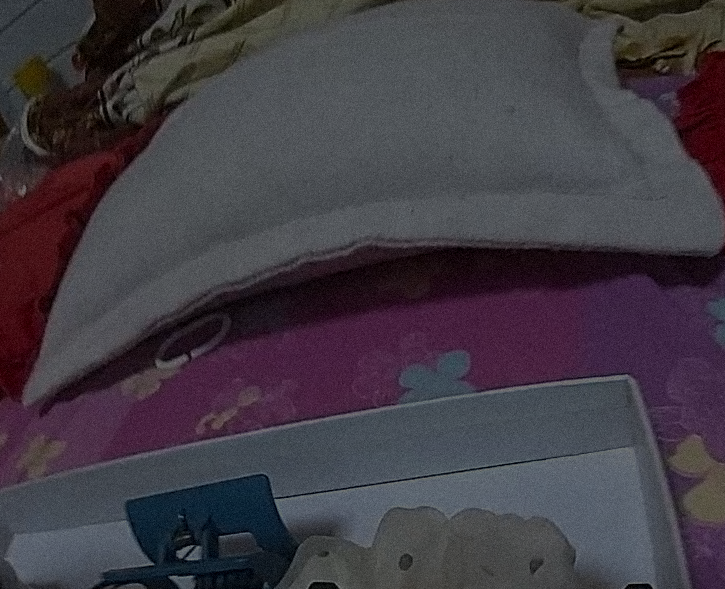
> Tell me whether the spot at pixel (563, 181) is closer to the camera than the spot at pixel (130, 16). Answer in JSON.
{"answer": true}
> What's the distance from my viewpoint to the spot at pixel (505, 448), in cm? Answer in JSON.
{"answer_cm": 21.1}
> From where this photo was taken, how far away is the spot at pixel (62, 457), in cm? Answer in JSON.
{"answer_cm": 34.8}
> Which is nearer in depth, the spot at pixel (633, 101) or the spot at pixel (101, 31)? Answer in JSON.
{"answer": "spot at pixel (633, 101)"}
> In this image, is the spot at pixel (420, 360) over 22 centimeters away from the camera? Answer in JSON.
{"answer": true}
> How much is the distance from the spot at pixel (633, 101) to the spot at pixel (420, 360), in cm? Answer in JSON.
{"answer_cm": 17.7}
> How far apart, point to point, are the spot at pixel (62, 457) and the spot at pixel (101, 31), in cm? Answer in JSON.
{"answer_cm": 75.4}
